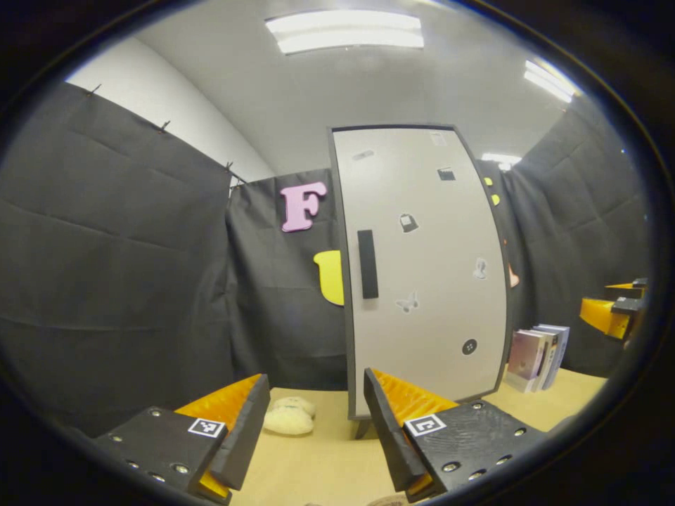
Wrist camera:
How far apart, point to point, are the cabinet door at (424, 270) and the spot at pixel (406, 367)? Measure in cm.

24.2 cm

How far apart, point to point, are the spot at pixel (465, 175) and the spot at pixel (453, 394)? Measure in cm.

62.1 cm

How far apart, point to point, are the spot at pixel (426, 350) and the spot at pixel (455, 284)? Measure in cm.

17.3 cm

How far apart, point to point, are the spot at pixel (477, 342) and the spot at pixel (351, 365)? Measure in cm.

29.3 cm

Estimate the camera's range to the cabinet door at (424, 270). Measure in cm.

45.4 cm

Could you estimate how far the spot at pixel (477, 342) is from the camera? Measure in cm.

40.2 cm

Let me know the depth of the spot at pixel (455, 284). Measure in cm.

44.3 cm

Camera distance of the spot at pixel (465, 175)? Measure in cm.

49.9 cm

